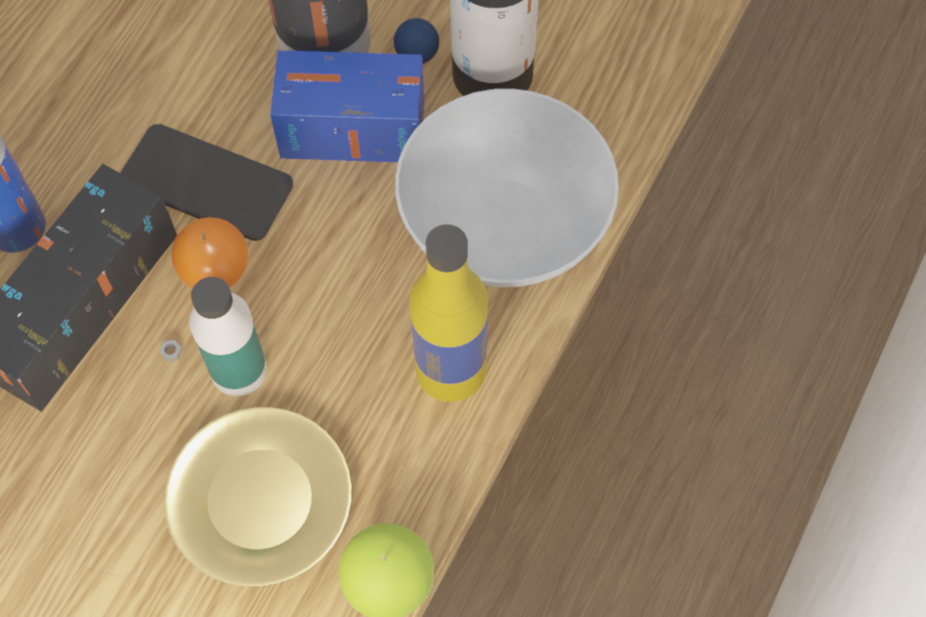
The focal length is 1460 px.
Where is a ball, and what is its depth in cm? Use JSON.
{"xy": [417, 39], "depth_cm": 133.6}
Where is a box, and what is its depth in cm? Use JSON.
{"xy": [345, 104], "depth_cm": 126.6}
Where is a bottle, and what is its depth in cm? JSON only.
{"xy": [227, 337], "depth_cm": 113.3}
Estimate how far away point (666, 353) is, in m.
1.970
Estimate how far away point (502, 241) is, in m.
1.287
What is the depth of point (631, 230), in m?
2.050
